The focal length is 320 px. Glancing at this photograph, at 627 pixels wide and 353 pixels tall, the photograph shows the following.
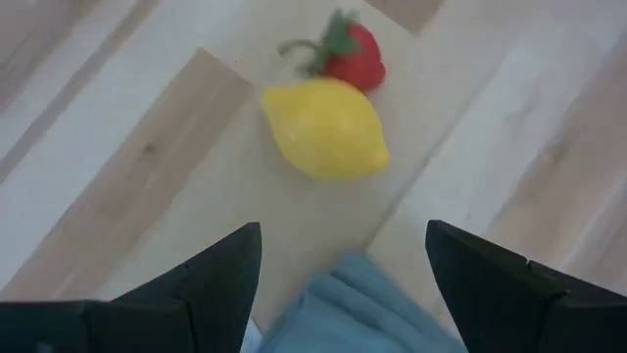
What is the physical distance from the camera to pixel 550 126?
0.168 meters

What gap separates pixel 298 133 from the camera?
128 millimetres

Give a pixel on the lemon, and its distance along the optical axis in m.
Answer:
(325, 127), 0.128 m

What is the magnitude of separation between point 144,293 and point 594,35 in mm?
240

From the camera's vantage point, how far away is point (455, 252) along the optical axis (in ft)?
0.286

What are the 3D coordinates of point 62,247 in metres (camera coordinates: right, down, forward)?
(-0.127, 0.035, 0.158)

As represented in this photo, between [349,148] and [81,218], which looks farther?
[81,218]

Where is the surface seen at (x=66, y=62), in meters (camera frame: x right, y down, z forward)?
(-0.133, -0.061, 0.167)

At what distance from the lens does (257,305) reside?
156mm

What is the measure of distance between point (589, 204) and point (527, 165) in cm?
3.8

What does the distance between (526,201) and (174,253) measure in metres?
0.182

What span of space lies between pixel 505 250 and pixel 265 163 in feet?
0.375

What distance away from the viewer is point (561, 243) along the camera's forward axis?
0.162 m

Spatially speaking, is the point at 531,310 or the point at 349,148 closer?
the point at 531,310

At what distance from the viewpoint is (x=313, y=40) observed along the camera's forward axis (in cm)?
17.0

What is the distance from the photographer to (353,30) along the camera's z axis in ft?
0.468

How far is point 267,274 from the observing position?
0.518 feet

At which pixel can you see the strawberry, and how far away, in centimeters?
(350, 57), 14.0 centimeters

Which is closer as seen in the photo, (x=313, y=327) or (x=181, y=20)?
(x=313, y=327)
